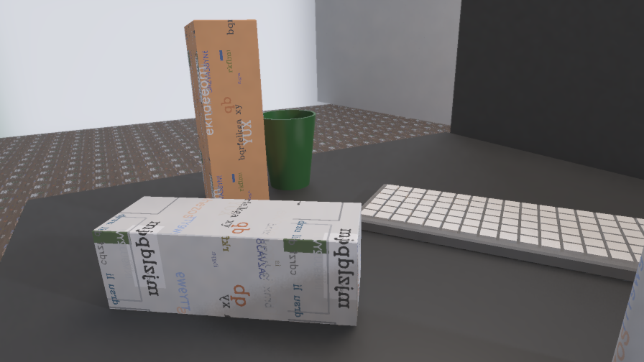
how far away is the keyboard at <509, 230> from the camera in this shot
The camera is 42.1cm from the keyboard at <509, 230>.
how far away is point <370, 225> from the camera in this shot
The camera is 45.7cm from point <370, 225>.
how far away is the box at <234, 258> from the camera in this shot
The camera is 30.3cm from the box at <234, 258>.
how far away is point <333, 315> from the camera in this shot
The camera is 30.8cm from point <333, 315>.
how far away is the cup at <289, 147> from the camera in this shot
The camera is 56.8cm from the cup at <289, 147>.
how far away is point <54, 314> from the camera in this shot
The camera is 33.2cm from point <54, 314>.
